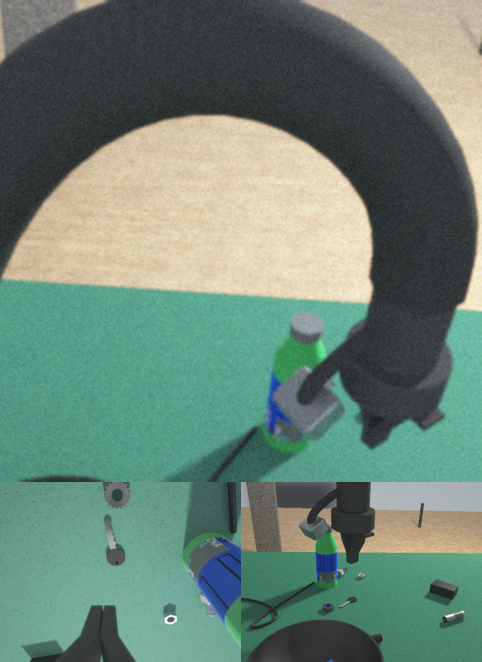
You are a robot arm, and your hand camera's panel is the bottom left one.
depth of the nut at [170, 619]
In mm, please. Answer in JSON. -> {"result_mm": 236}
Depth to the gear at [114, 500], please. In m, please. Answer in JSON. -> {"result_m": 0.151}
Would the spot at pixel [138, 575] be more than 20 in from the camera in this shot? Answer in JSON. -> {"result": false}
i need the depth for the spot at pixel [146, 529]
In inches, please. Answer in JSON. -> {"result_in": 6.8}
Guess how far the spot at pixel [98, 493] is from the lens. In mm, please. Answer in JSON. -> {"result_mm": 156}
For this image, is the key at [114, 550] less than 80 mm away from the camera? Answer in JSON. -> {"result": false}
